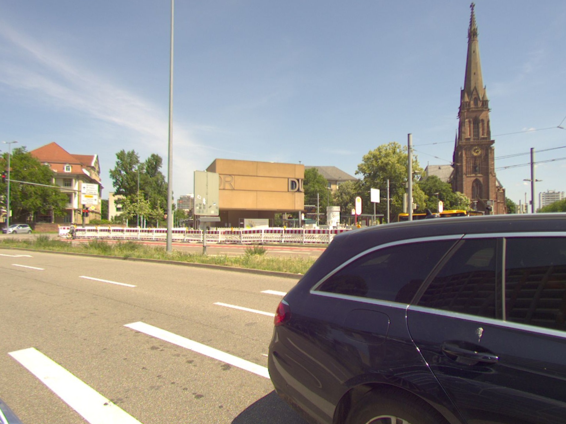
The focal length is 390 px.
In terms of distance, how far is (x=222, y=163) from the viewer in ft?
125

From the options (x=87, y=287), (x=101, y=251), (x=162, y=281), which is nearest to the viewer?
(x=87, y=287)

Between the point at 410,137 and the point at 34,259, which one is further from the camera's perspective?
the point at 410,137

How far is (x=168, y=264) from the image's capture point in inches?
539

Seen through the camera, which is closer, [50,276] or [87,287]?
[87,287]

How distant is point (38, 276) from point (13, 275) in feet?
3.39

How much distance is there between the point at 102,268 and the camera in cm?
1323

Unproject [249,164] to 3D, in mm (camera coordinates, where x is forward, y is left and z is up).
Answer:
(38956, 3405, 4580)

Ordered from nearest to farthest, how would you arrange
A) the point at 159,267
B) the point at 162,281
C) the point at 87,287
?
the point at 87,287 < the point at 162,281 < the point at 159,267

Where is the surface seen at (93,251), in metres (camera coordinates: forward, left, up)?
(18.84, 8.90, -1.80)

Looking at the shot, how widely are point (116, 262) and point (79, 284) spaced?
5638 mm

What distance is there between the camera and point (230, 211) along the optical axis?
129ft

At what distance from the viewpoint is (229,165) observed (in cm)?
3833

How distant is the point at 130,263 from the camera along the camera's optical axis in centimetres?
1485

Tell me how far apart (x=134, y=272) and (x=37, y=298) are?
389 centimetres

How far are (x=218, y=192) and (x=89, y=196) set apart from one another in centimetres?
3630

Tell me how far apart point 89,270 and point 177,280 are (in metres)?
4.51

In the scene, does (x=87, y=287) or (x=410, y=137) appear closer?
(x=87, y=287)

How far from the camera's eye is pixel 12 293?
29.0 feet

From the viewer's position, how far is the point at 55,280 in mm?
10666

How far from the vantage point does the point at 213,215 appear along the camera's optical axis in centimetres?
1522

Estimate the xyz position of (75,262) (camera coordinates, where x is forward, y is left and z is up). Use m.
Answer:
(15.63, 8.06, -1.92)

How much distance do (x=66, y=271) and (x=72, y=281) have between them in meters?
2.60
